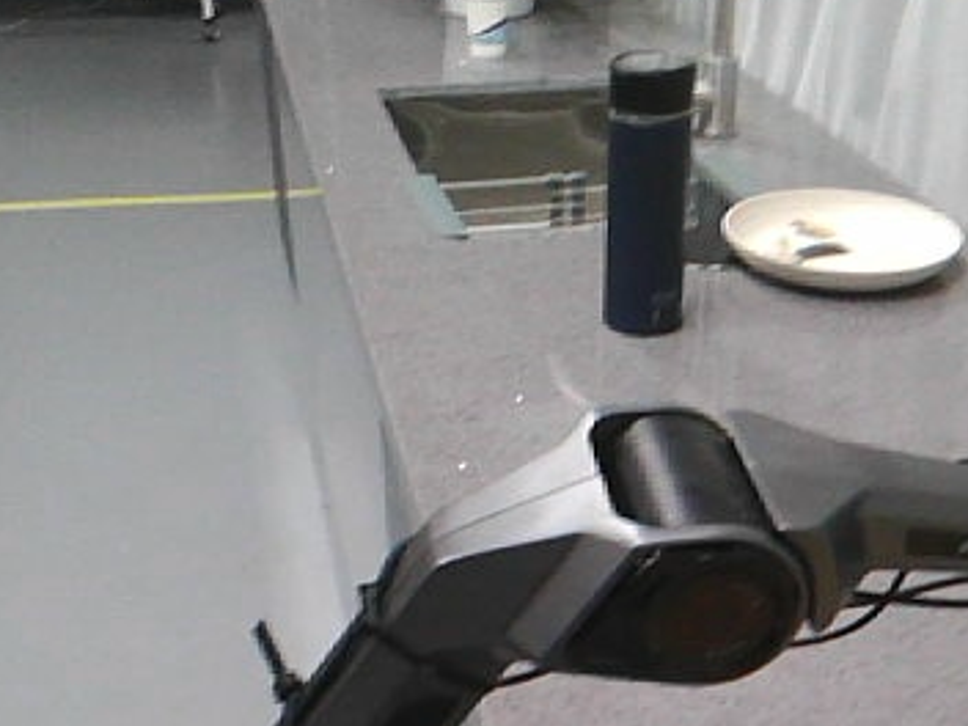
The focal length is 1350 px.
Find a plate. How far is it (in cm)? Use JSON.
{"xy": [804, 237], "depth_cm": 128.1}
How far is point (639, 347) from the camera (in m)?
1.119
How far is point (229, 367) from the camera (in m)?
3.049
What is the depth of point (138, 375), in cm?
301.1
